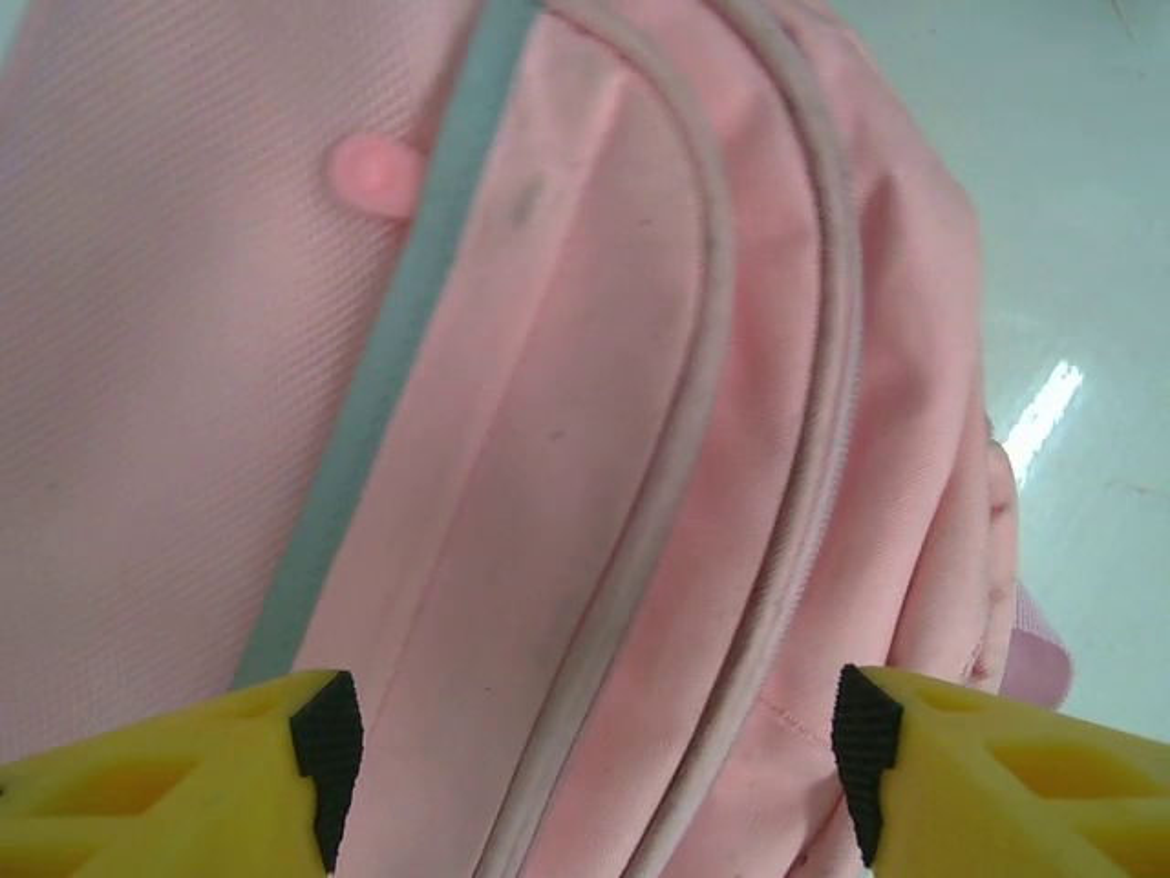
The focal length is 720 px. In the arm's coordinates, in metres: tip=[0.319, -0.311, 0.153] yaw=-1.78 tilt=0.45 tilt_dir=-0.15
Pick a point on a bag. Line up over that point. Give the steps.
Bag: at (602, 421)
Spot straight below the gripper: (602, 636)
Error right in the picture ≈ 0.001 m
Error up in the picture ≈ 0.038 m
Picture right, in the arm's axes = (cos(yaw), sin(yaw)) = (cos(-1.78), sin(-1.78)) = (-0.208, -0.978)
Picture up, in the arm's axes = (-sin(yaw), cos(yaw)) = (0.978, -0.208)
Move = error right × picture right + error up × picture up = 0.001 × (-0.208, -0.978) + 0.038 × (0.978, -0.208) = (0.037, -0.009) m
Goal = tip + move = (0.319, -0.311) + (0.037, -0.009) = (0.356, -0.320) m
Length of the move = √(0.037² + (-0.009)²) = 0.038 m
Lined up to begin with (within 0.02 m)? 0.038 ≥ 0.02, so no
